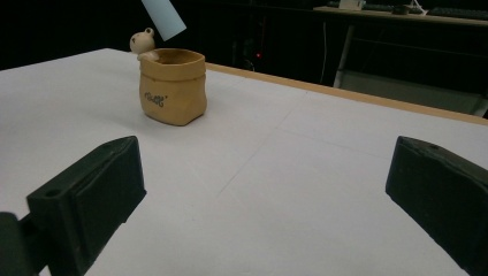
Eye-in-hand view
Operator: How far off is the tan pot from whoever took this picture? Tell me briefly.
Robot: 28.2 cm.
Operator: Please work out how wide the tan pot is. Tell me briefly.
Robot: 7.8 cm or so.
